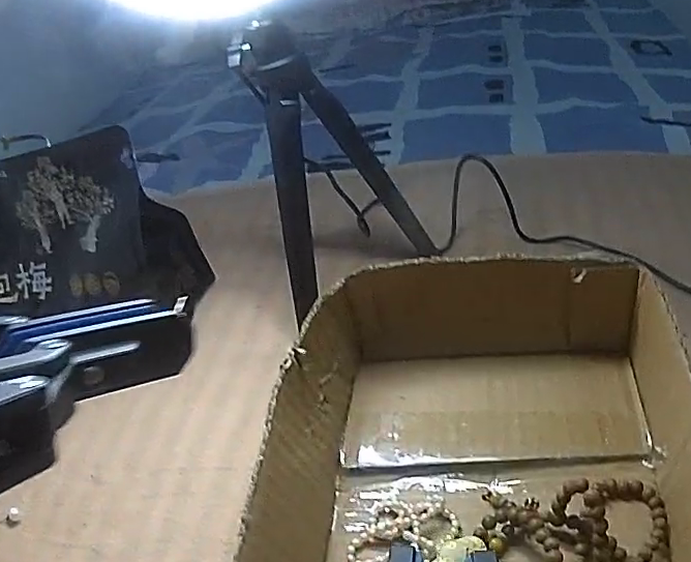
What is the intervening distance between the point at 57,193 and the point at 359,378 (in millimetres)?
249

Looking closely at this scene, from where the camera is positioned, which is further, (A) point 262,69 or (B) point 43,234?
(B) point 43,234

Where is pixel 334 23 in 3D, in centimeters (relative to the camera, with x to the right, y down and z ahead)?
(-3.0, -46.5, 108.3)

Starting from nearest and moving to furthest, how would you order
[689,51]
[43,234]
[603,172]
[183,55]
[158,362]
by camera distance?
[158,362], [43,234], [603,172], [689,51], [183,55]

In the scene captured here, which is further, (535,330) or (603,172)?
(603,172)

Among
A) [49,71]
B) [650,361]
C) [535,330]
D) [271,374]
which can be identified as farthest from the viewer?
[49,71]

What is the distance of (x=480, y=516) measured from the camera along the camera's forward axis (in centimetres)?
26.5

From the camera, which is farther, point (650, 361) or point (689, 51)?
point (689, 51)

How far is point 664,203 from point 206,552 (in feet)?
1.340

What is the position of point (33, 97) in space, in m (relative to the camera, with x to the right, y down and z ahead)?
(-0.512, -0.316, 0.929)

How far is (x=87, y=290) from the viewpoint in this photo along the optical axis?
434 millimetres

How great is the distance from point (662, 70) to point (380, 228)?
0.524 metres

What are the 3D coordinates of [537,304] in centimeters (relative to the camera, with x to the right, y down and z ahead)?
(10.1, 1.1, 32.6)

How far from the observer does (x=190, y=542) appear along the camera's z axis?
294mm

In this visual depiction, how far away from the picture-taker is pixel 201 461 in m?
0.338

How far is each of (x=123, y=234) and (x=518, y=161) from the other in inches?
13.11

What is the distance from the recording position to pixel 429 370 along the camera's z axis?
0.347 metres

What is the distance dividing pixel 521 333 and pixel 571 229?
0.145m

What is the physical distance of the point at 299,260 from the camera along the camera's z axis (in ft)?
1.272

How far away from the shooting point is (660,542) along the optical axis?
22.7cm

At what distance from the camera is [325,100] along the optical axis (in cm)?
37.7

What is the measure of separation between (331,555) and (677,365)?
17.7 centimetres

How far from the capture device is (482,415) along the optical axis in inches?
12.25
